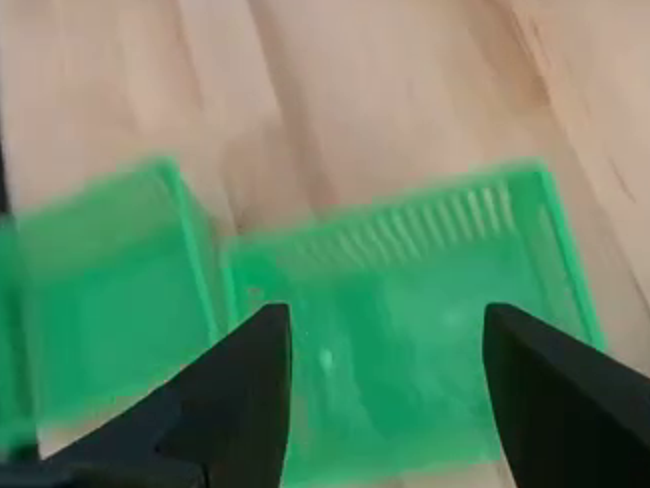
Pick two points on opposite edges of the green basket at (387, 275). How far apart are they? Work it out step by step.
True size ≈ 11.8 cm
Edge pixels: (384, 204), (455, 464)
Apparent size = √((455 - 384)² + (464 - 204)²) = 270 px
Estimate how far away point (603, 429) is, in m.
0.070
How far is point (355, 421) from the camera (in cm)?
31.9
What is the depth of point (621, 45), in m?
0.336
